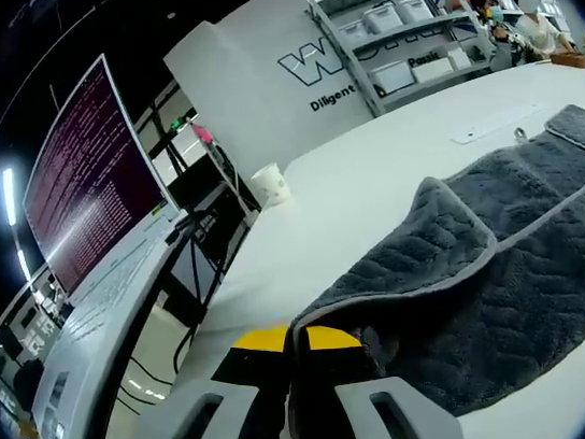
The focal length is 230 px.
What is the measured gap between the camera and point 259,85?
2.22 meters

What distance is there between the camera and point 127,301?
0.348ft

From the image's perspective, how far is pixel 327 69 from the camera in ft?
6.83

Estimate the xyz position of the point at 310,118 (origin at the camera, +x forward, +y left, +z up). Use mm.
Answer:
(2368, -196, 1123)

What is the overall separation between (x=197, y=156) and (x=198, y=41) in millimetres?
1774

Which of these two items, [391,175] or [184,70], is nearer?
[391,175]

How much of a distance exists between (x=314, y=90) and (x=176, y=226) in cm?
250.9

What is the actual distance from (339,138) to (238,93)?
1971mm

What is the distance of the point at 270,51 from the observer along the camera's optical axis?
203.3 cm

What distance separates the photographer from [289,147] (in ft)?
8.24

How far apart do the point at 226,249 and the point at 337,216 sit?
199.9 centimetres

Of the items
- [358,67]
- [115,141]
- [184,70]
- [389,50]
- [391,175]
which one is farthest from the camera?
[184,70]

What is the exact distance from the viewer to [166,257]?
0.525 ft

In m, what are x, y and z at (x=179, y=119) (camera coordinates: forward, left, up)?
(2.939, 1.731, 1.530)

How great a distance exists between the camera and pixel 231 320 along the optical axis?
0.839 feet

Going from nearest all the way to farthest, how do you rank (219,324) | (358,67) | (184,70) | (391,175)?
(219,324) → (391,175) → (358,67) → (184,70)

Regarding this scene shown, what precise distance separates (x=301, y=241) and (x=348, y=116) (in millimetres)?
2368

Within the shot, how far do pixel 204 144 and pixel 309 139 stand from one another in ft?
3.85

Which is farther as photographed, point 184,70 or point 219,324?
point 184,70

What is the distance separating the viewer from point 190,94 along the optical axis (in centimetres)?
221.7

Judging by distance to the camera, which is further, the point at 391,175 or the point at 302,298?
the point at 391,175

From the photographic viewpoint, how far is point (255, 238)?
0.44 meters

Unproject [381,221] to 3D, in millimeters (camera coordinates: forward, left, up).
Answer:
(259, -106, -2)
